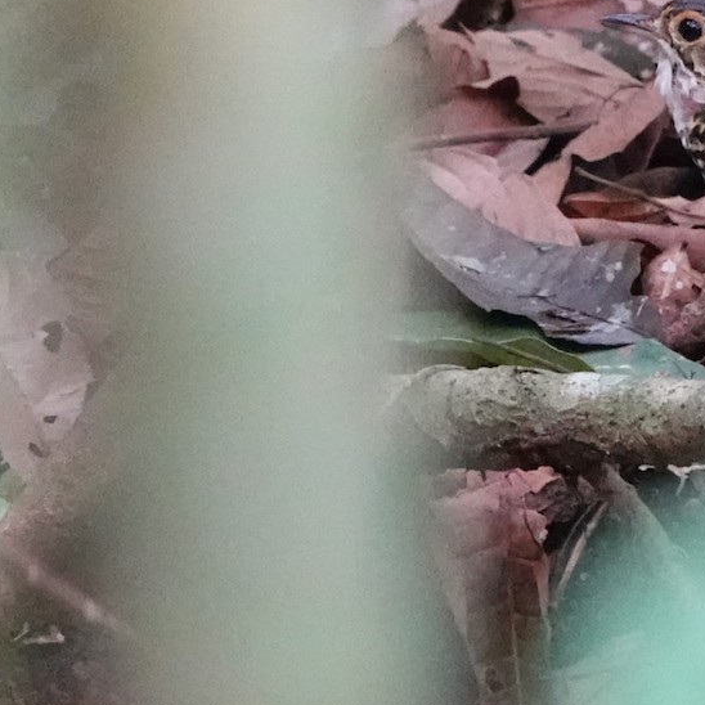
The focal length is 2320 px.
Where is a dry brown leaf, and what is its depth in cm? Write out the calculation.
Location: (530, 270)
Edges: (402, 215), (658, 326)
Size in pixels = sqrt((658 - 402)^2 + (326 - 215)^2) = 279 px
Physical size ≈ 9.2 cm
Depth = focal length * physical size / size in pixels = 2320 * 9.2 / 279 = 76.5 cm
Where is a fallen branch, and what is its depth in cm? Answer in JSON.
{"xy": [643, 417], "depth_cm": 61.8}
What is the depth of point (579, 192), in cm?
86.9
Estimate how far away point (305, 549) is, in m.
0.370
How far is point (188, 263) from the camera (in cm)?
36.6
